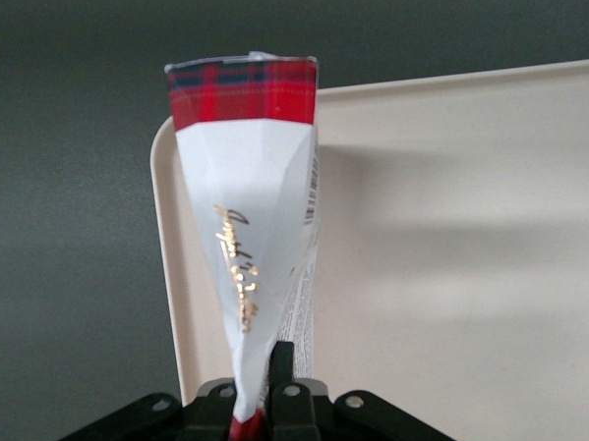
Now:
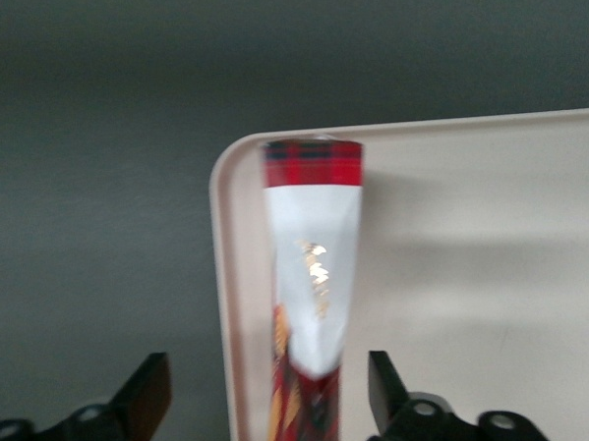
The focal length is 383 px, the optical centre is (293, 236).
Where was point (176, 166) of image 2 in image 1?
[114, 143]
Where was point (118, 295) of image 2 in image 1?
[61, 282]
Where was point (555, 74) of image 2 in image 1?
[515, 27]
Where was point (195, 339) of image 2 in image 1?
[143, 325]
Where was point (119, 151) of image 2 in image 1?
[53, 129]
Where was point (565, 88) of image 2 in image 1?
[527, 43]
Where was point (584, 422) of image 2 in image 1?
[552, 400]
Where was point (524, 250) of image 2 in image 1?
[486, 221]
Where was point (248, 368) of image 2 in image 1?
[200, 355]
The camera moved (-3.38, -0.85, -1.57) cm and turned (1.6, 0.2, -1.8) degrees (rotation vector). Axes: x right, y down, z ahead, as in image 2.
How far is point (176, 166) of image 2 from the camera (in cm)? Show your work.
In image 1: (114, 143)
Lens distortion: small
Corrected for the turn = (114, 143) rotated by (-1.6, -0.2, 1.8) degrees = (116, 149)
Parallax in x = 116 - 176 = -60 px
Pixels from centre = 116 - 293 = -177 px
Depth = (focal length * move right - pixels from centre * move ahead) / parallax = (383 * (-3.38) - (-177) * (-1.57)) / (-60) = (-1294.54 - 277.89) / (-60) = -1572.43 / (-60) = 26.2 cm
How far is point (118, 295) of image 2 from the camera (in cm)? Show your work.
In image 1: (61, 282)
Lens distortion: small
Corrected for the turn = (61, 282) rotated by (-1.6, -0.2, 1.8) degrees = (57, 286)
Parallax in x = 57 - 118 = -61 px
Pixels from centre = 57 - 293 = -236 px
Depth = (focal length * move right - pixels from centre * move ahead) / parallax = (383 * (-3.38) - (-236) * (-1.57)) / (-61) = (-1294.54 - 370.52) / (-61) = -1665.06 / (-61) = 27.3 cm
